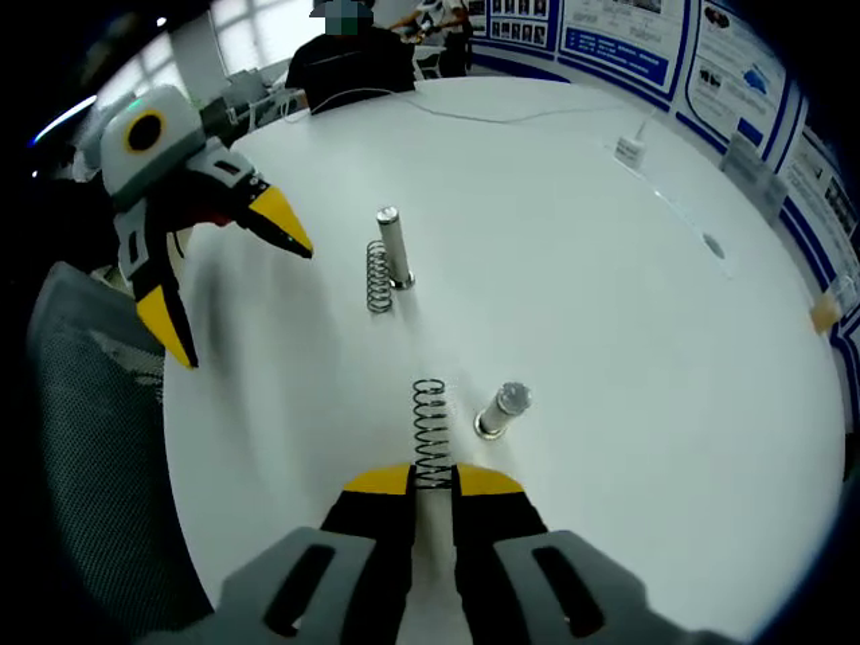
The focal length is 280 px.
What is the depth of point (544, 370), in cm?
15.3
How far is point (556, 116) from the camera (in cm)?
35.4
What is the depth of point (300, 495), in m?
0.124
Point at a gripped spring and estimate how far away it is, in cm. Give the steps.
Position in the image: (427, 427)
Opposite edges: (413, 434), (448, 433)
Apparent span = √((448 - 413)² + (434 - 433)²) = 35 px
Actual span ≈ 1.8 cm
Depth = focal length × actual span / apparent span = 280 × 1.8 / 35 = 14.4 cm
